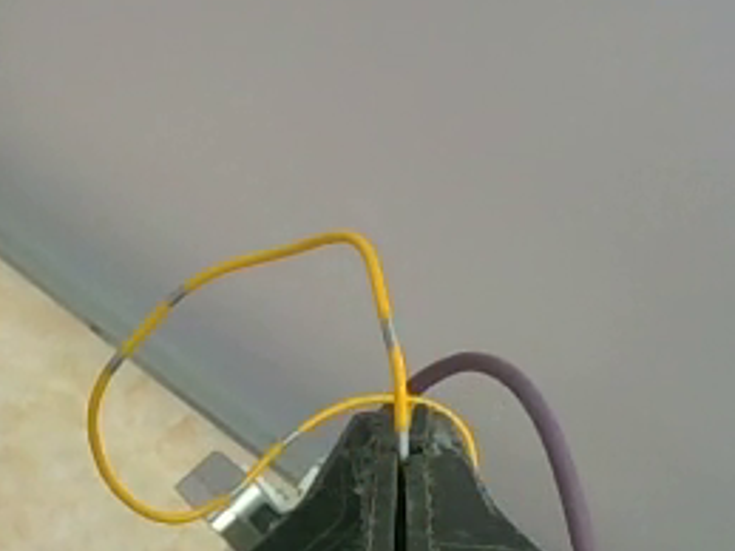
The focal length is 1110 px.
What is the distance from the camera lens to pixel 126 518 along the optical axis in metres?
0.805

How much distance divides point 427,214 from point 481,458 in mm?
209

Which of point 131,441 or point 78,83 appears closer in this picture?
point 131,441

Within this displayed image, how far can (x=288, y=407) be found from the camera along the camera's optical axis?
0.955 meters

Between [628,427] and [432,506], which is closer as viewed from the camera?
[432,506]

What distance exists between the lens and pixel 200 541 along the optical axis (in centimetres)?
81.4

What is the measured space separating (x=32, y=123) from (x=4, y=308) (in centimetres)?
16.9

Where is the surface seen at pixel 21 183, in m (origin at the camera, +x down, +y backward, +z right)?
(-0.082, -1.007, -0.311)

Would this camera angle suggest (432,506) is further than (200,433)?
No

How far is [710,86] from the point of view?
686 mm

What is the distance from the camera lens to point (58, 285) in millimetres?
971

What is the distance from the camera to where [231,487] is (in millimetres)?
430

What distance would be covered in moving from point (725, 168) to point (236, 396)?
0.459 meters

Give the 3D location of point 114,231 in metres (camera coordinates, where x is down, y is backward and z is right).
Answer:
(-0.038, -0.975, -0.220)

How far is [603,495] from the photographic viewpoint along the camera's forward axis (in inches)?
33.15

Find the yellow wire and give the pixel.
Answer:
(398, 376)

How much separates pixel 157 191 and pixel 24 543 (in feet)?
1.036

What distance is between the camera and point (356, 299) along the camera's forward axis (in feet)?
2.889
